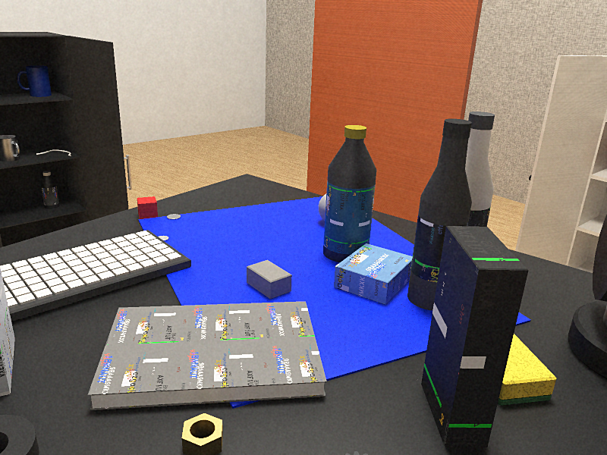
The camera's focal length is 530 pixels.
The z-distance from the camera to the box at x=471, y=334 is 41 centimetres.
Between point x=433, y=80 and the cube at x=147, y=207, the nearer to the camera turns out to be the cube at x=147, y=207.
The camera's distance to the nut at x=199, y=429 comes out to 45 centimetres.
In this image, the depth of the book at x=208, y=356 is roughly 52 centimetres.
